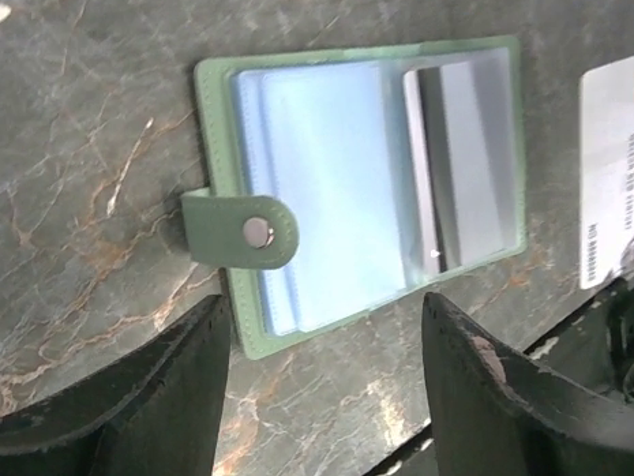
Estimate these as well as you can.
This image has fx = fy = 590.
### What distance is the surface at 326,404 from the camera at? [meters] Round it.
Around 0.24 meters.

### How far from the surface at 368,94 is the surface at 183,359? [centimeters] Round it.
Around 15 centimeters.

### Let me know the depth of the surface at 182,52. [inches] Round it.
The depth is 7 inches.

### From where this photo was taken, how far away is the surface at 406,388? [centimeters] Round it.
Roughly 27 centimeters from the viewpoint.

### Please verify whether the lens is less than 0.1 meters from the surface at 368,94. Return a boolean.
False

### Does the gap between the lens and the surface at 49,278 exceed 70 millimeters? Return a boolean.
True

